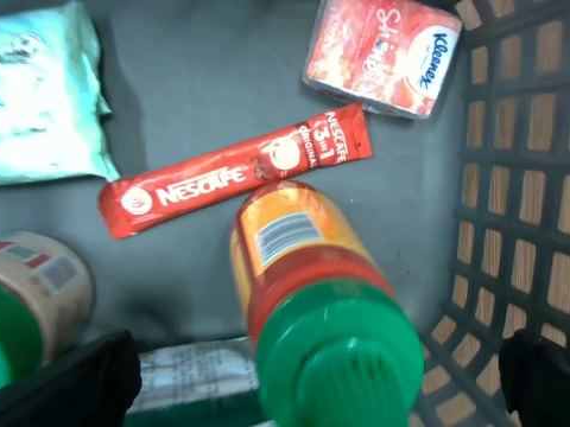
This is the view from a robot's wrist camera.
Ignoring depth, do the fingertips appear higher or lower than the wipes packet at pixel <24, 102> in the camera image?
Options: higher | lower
lower
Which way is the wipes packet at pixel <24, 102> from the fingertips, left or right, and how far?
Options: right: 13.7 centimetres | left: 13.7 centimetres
left: 13.7 centimetres
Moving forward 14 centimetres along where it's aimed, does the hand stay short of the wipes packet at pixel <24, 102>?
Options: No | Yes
No
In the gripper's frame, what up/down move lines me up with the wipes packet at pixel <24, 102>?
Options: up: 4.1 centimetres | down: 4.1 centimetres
up: 4.1 centimetres
